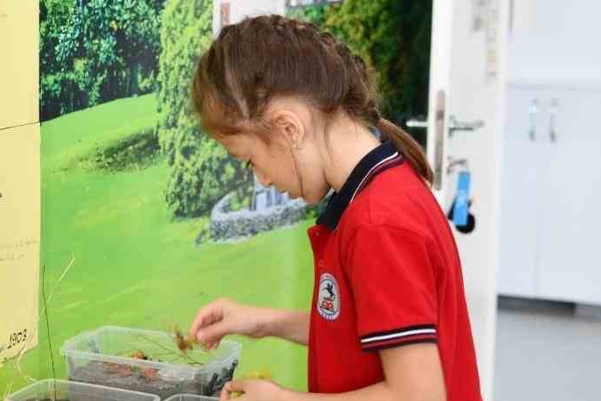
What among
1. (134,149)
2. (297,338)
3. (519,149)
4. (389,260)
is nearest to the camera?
(389,260)

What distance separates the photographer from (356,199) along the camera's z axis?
64.9 inches

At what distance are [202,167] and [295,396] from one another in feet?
3.67

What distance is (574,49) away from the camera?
5984 mm

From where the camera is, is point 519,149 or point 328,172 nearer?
point 328,172

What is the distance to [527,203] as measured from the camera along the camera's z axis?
5.96m

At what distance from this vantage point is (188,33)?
2568mm

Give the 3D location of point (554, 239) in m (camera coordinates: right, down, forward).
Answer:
(1.14, 0.18, 5.94)

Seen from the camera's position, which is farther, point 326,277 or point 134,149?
point 134,149

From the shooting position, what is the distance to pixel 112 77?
2303mm

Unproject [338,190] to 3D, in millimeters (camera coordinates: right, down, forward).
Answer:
(50, -13, 1714)

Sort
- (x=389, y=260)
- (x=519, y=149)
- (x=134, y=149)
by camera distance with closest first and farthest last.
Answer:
1. (x=389, y=260)
2. (x=134, y=149)
3. (x=519, y=149)

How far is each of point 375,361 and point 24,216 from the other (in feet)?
2.27

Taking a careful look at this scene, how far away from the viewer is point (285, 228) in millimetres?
3208

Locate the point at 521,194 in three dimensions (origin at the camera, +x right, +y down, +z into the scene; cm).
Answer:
(99, -3, 595)

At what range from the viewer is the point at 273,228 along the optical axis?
10.3ft

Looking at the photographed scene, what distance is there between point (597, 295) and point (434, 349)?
4.52 meters

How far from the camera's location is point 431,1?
4047 mm

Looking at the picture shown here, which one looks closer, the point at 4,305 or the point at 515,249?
the point at 4,305

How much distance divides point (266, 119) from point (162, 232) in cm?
94

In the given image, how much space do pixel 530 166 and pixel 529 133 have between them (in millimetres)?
149

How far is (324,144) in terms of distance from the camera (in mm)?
1715

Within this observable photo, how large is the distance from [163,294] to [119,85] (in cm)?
48
